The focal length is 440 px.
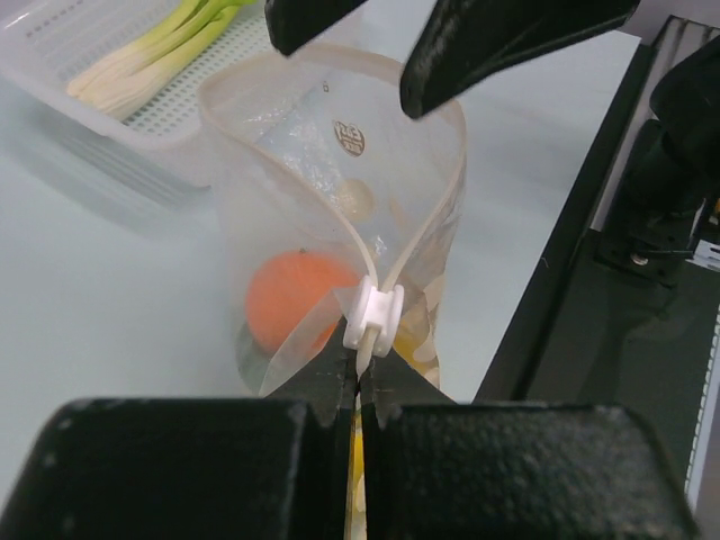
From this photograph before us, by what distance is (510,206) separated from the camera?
428mm

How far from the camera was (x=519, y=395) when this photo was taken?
34.0 centimetres

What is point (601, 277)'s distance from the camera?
38.5 centimetres

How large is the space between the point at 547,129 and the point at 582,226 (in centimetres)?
12.7

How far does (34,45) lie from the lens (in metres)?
0.435

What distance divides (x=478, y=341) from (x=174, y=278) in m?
0.272

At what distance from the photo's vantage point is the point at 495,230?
16.35 inches

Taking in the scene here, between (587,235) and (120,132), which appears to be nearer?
(120,132)

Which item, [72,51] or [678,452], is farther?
[72,51]

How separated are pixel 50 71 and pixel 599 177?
0.576 meters

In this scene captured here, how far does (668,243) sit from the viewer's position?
38.8 cm

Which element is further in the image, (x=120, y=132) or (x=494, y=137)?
(x=494, y=137)

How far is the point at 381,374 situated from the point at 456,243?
1.076 feet

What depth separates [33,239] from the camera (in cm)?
42.0

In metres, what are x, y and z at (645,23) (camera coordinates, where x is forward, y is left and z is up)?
(0.589, -0.380, 0.339)

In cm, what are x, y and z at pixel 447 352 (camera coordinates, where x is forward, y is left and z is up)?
(35.8, -6.8, -6.4)

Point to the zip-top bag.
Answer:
(295, 152)

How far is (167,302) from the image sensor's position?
0.385 m
